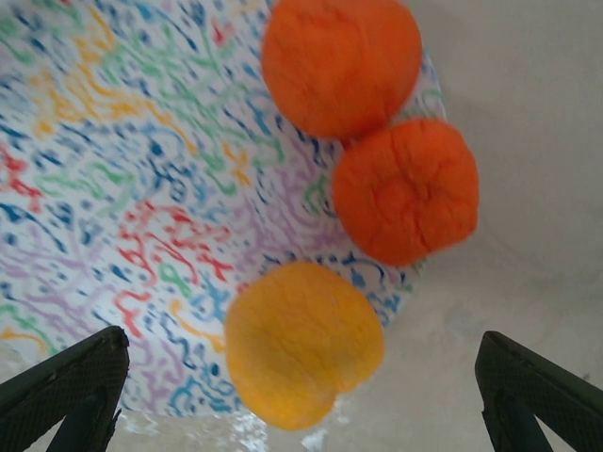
The depth at the round yellow-orange fruit is 13.0 centimetres.
The estimated width of the round yellow-orange fruit is 6.1 centimetres.
From the look of it, the round multicoloured speckled plate is 18.6 centimetres from the camera.
